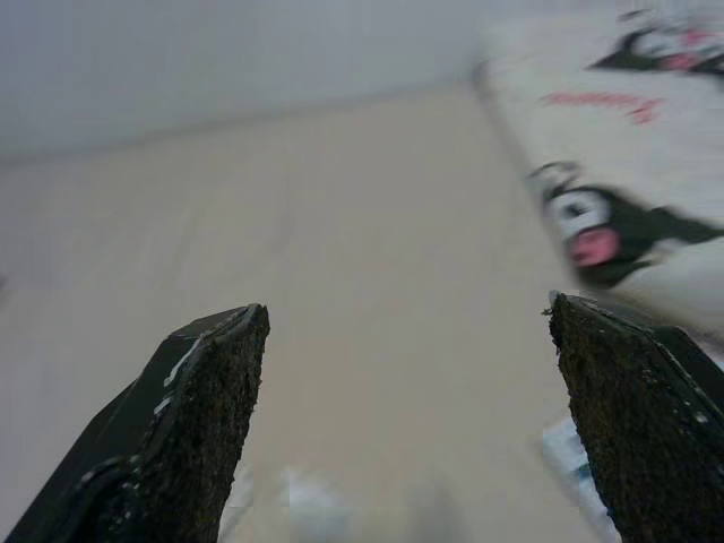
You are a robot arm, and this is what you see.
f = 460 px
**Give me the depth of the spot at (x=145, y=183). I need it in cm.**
About 79.6 centimetres.

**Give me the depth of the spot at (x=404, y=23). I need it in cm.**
About 80.9 centimetres.

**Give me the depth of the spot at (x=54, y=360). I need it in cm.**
About 51.5 centimetres.

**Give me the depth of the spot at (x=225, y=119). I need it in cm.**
About 88.0 centimetres.

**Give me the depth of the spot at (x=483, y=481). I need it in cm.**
About 36.0 centimetres.

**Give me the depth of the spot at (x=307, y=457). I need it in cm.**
About 38.9 centimetres.

